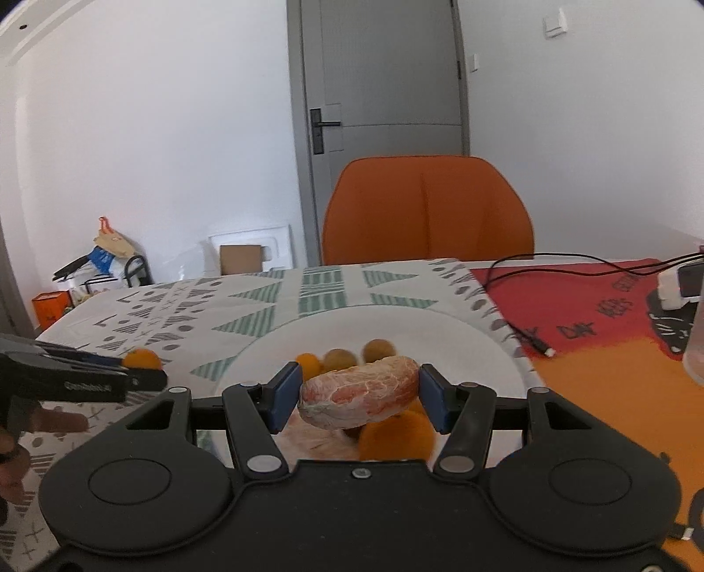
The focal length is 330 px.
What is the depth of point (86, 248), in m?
1.570
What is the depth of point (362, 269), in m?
0.478
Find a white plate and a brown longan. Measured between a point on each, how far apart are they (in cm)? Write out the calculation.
White plate: at (463, 354), depth ≈ 23.8 cm
Brown longan: at (375, 350), depth ≈ 25.6 cm
Difference across the image ≈ 6.6 cm
Depth difference = 25.6 - 23.8 = 1.8 cm
Straight-line distance = sqrt(difference across the image^2 + depth difference^2) = sqrt(6.6^2 + 1.8^2) = 6.8 cm
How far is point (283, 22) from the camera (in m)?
1.205
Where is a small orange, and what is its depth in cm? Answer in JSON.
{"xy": [140, 358], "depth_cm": 21.4}
